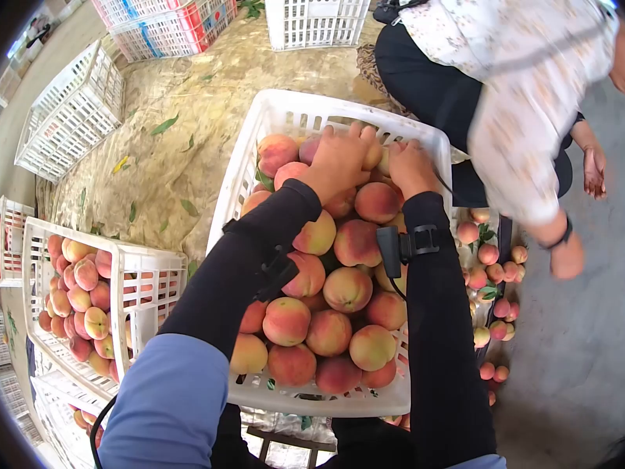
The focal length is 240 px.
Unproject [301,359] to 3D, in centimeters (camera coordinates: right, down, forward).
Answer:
(-1.9, 19.3, 33.6)

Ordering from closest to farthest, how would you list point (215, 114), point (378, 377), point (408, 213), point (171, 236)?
point (408, 213) < point (378, 377) < point (171, 236) < point (215, 114)

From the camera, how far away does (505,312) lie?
0.594 m

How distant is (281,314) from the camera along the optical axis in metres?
0.333

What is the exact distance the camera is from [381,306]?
0.368m

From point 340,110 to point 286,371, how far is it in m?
0.426

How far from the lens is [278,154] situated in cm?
38.3

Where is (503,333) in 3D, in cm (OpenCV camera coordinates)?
(65.3, 34.9, 57.6)

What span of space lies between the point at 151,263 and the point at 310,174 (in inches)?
14.58

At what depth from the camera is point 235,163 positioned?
1.060 feet

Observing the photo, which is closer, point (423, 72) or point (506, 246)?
point (423, 72)

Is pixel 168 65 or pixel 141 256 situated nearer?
pixel 141 256

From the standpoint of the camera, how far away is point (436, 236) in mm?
264

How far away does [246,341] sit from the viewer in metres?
0.330

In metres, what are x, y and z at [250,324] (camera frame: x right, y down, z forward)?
(-0.096, 0.138, 0.341)

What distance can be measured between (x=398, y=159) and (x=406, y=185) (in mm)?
56

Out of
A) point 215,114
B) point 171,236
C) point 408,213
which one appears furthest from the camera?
point 215,114

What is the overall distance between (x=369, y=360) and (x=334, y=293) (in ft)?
0.390

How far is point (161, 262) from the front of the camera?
0.462 m

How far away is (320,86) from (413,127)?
46.5 cm

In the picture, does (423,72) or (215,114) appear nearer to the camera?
(423,72)

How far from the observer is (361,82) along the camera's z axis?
0.552 metres

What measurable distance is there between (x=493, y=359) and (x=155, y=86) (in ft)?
5.550
